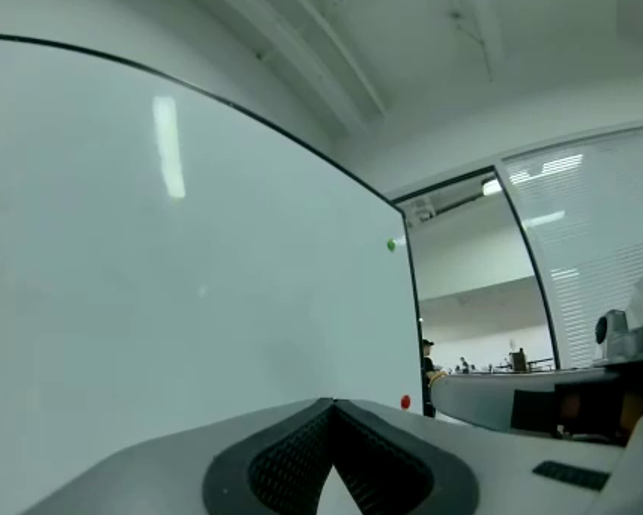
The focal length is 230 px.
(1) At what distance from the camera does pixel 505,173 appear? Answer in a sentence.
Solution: From the lens, pixel 505,173 is about 1.150 metres away.
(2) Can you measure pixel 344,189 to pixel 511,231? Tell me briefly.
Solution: Straight-line distance, pixel 344,189 to pixel 511,231: 3.310 metres.
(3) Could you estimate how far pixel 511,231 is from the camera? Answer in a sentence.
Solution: Pixel 511,231 has a depth from the camera of 2.609 metres.
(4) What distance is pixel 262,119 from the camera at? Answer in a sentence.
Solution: Pixel 262,119 has a depth from the camera of 0.454 metres.
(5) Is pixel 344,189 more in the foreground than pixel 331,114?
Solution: Yes
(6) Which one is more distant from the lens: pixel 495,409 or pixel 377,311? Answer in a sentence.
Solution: Comparing how far pixel 495,409 and pixel 377,311 are from the camera, the farther is pixel 377,311.
